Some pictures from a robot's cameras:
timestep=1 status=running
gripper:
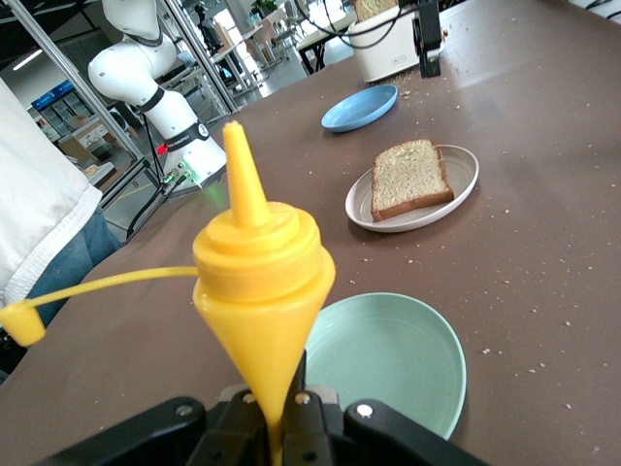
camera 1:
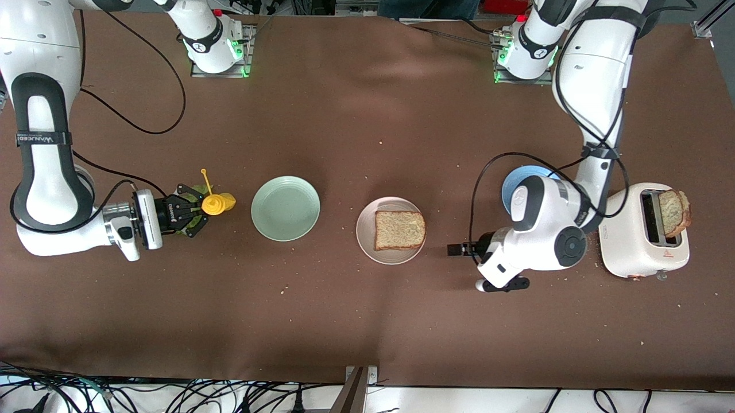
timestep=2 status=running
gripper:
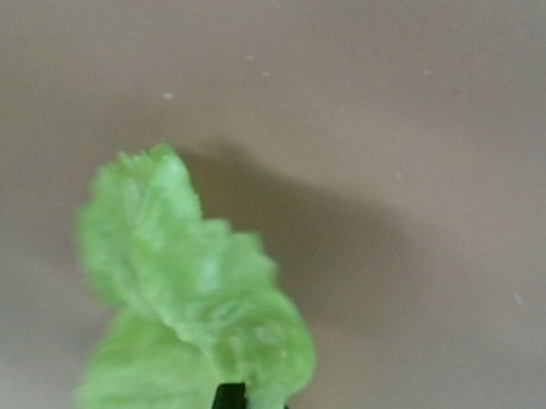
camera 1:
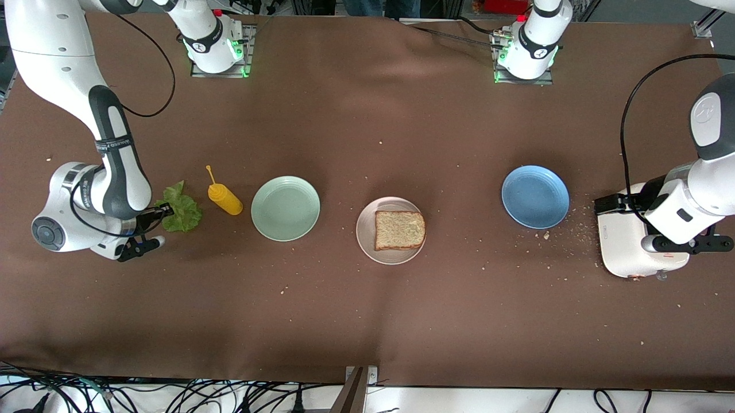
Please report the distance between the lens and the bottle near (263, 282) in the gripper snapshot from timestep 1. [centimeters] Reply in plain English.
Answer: From where the picture was taken, the bottle near (263, 282) in the gripper snapshot from timestep 1 is about 10.2 cm away.
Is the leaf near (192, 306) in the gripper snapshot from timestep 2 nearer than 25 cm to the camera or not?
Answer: yes
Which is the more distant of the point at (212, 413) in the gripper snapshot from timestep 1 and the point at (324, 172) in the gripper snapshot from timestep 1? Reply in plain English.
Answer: Comparing how far the point at (212, 413) in the gripper snapshot from timestep 1 and the point at (324, 172) in the gripper snapshot from timestep 1 are from the camera, the farther is the point at (324, 172) in the gripper snapshot from timestep 1.
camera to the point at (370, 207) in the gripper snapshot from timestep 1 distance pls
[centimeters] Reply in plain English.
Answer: Relative to the camera, the point at (370, 207) in the gripper snapshot from timestep 1 sits at a depth of 57.7 cm.
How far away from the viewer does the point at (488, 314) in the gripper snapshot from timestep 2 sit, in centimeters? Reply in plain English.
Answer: Along the camera's viewing axis, the point at (488, 314) in the gripper snapshot from timestep 2 is 17.3 cm out.
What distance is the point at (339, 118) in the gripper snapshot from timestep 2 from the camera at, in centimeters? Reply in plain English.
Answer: From the look of it, the point at (339, 118) in the gripper snapshot from timestep 2 is 15.7 cm from the camera.
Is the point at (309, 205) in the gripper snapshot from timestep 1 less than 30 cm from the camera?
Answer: no
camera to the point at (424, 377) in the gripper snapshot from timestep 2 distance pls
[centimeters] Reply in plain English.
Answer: From the look of it, the point at (424, 377) in the gripper snapshot from timestep 2 is 19.0 cm from the camera.
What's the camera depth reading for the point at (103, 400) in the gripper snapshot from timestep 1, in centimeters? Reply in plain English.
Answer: The point at (103, 400) in the gripper snapshot from timestep 1 has a depth from the camera of 52.7 cm.
